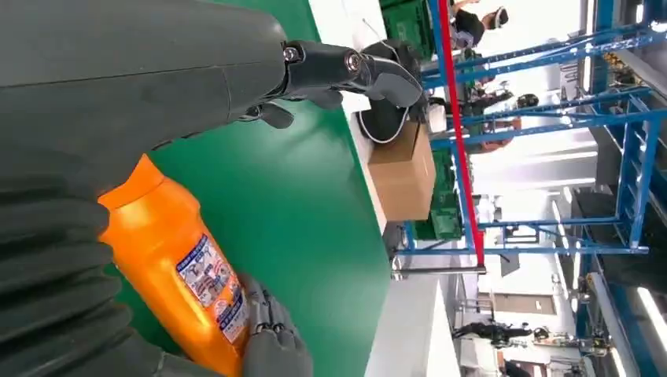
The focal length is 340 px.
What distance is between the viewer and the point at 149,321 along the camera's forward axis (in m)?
0.317

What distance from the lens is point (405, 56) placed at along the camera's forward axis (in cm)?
79.3

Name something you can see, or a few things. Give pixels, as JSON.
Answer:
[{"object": "bottle", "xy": [177, 287]}]

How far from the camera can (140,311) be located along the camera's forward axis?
0.309 m
